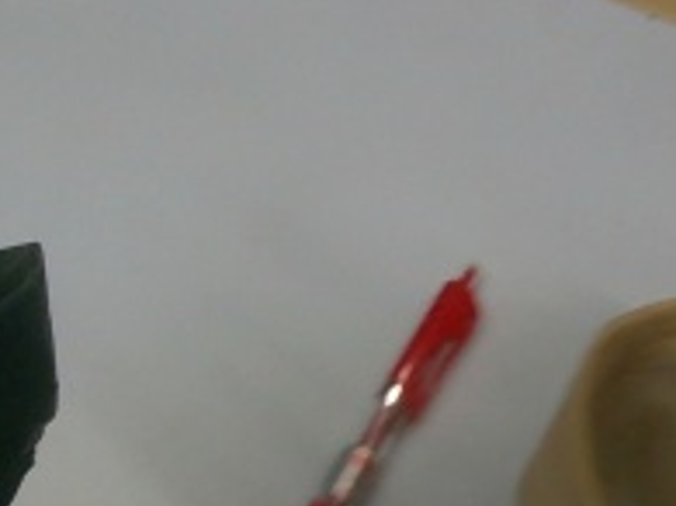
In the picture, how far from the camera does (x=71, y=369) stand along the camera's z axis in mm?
253

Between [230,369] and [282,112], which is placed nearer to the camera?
[230,369]

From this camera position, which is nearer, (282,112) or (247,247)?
(247,247)

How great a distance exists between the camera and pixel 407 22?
0.351 meters

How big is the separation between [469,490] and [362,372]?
0.163 feet

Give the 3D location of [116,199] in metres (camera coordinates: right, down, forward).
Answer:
(-0.087, -0.021, 0.297)

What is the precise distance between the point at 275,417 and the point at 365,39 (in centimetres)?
18.6

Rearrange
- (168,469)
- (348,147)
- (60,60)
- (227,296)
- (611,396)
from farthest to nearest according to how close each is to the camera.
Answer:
(60,60), (348,147), (227,296), (168,469), (611,396)

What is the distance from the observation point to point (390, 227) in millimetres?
281

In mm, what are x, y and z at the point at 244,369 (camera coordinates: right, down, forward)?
(-31, 38, 250)

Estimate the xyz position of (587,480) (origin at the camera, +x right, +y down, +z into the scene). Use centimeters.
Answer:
(4.8, 4.3, 14.4)

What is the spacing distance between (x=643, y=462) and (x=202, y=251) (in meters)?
0.163

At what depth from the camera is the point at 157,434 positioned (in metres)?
0.238

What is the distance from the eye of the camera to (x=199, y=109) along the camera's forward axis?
0.324 meters

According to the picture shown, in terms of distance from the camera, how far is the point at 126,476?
0.231 metres

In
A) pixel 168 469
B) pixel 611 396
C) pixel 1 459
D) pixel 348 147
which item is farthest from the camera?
pixel 348 147

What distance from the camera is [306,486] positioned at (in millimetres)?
227

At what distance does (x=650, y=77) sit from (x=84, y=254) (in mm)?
244

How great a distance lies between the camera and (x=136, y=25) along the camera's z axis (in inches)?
14.22

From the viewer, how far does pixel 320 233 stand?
0.282 m

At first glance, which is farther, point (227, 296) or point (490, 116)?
point (490, 116)

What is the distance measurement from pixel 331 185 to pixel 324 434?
10.2 cm

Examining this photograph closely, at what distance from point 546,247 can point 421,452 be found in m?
0.090
